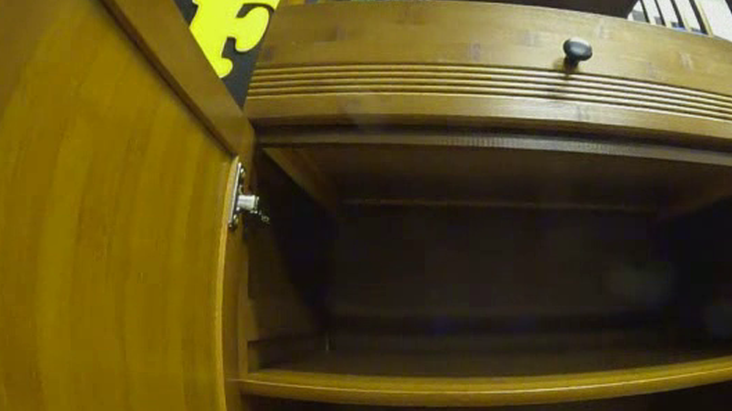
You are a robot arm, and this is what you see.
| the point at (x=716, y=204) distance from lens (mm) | 463 |
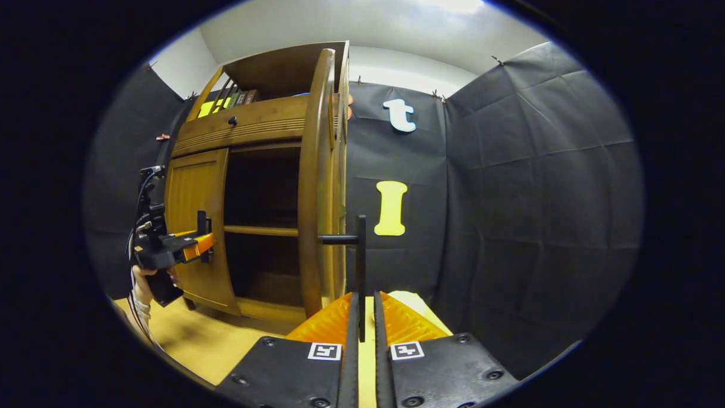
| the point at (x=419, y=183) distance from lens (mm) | 1036 |
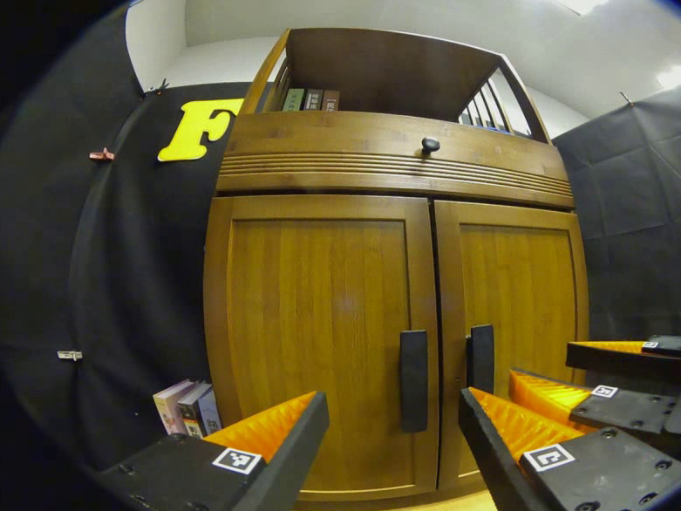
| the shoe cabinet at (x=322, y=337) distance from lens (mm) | 314 |
